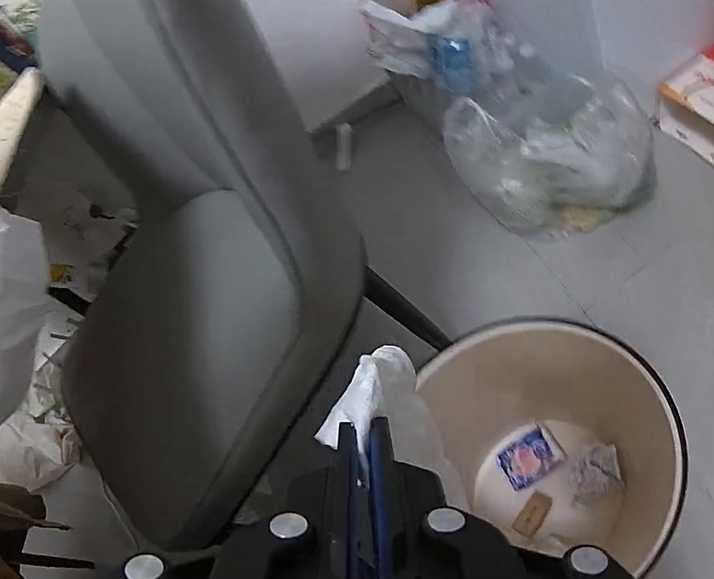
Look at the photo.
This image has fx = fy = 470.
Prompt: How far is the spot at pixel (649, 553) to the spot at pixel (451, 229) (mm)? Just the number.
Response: 779

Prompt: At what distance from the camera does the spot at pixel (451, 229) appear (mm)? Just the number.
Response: 945

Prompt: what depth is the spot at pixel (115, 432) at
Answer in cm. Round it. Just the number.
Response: 48

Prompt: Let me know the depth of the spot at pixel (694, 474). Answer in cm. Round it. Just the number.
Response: 52

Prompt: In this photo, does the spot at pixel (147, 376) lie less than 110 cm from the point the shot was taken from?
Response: yes

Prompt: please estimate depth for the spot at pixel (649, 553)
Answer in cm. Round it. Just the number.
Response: 22

